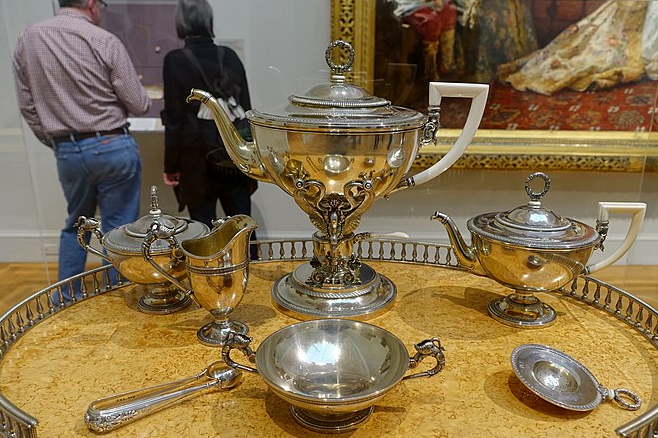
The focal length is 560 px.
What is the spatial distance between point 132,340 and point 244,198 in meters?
0.96

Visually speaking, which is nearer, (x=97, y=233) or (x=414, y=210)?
(x=97, y=233)

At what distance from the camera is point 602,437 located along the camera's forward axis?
51cm

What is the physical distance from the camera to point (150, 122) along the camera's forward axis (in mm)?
1592

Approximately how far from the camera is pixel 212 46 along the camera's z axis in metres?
1.56

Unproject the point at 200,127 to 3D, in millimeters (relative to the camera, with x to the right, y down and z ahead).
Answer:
(-361, -257, 1604)

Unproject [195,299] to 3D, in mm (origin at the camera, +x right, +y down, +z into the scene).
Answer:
(-158, 96, 670)

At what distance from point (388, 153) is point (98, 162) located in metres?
1.05

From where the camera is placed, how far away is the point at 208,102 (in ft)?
2.65

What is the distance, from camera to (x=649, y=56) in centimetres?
165

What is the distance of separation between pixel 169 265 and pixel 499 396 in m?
0.43

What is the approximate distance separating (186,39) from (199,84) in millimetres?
129

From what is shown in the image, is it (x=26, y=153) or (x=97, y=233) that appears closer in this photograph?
(x=97, y=233)

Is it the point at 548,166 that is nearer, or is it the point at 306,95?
the point at 306,95

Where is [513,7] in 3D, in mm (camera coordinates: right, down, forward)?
(518, -593, 1575)

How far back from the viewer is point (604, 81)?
5.49ft

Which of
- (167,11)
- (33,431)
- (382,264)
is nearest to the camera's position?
(33,431)

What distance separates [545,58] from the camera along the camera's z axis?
1.64 metres

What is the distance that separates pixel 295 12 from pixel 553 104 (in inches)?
31.7

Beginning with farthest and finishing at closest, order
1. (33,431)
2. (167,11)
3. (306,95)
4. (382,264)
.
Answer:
(167,11)
(382,264)
(306,95)
(33,431)

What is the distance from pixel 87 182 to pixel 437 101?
42.5 inches

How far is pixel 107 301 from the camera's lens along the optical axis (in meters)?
0.82

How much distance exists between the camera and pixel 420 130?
29.5 inches
